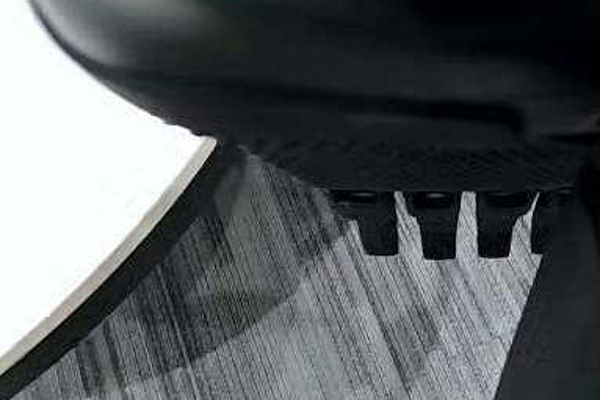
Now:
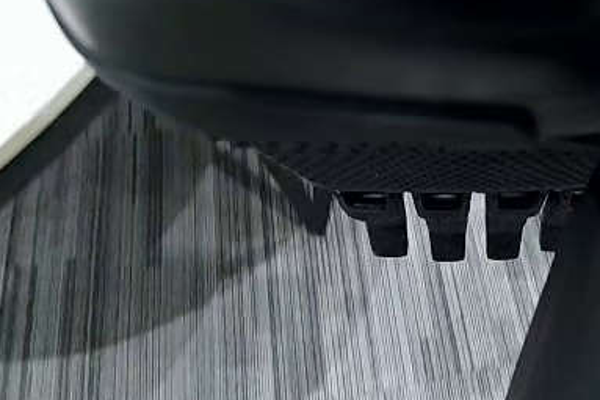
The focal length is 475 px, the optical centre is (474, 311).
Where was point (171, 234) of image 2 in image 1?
[234, 227]
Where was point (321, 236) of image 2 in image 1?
hidden
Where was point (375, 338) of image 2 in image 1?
[475, 286]
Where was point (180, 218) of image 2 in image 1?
[237, 209]
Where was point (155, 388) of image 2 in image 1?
[272, 383]
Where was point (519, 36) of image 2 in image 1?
on the gripper
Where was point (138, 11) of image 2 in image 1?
on the gripper
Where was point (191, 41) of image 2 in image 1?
on the gripper
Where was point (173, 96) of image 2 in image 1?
on the gripper
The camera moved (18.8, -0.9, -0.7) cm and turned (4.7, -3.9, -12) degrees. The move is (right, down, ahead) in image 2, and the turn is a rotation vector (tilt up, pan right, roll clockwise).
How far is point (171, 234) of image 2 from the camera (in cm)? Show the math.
Match in image 1: (234, 227)
Lens distortion: small
With the camera's turn undone = (234, 227) rotated by (-4.7, 3.9, 12) degrees = (294, 226)
Disparity in x = 294 − 171 = 123 px
Pixels from centre = 294 − 474 = -180 px
Depth = (focal length × move right − pixels from centre × move ahead) ÷ disparity = (475 × 18.8 − (-180) × (-0.7)) ÷ 123 = (8930 − 126) ÷ 123 = 8804 ÷ 123 = 71.6 cm
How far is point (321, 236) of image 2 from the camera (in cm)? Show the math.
Match in image 1: hidden, so can't triangulate
Depth by eye ≈ 71.9 cm
